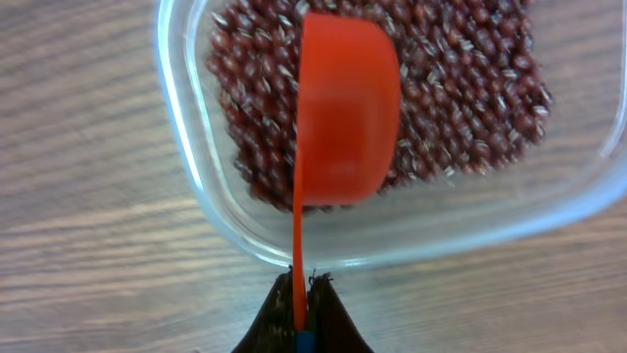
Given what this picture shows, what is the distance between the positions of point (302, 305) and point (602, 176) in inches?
8.05

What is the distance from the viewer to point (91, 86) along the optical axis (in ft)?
0.546

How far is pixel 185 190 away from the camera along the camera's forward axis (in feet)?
0.590

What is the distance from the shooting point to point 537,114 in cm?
13.6

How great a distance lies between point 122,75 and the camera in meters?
0.165

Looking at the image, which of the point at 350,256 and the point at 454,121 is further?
the point at 350,256

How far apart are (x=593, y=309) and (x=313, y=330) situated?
0.231 m

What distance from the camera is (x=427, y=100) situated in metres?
0.141

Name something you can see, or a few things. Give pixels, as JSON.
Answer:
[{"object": "red scoop", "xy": [342, 117]}]

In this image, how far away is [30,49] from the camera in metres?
0.162

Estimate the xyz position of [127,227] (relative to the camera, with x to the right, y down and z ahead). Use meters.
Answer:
(-0.107, 0.031, 0.184)

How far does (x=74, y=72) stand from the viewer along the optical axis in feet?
0.540

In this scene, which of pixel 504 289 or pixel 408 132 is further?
pixel 504 289

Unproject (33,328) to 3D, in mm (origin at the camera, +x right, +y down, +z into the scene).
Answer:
(-174, 97, 198)

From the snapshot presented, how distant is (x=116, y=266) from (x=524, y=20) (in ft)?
0.813

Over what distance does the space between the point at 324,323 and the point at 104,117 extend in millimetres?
167

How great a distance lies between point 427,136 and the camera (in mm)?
145

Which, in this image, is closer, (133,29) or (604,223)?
(133,29)
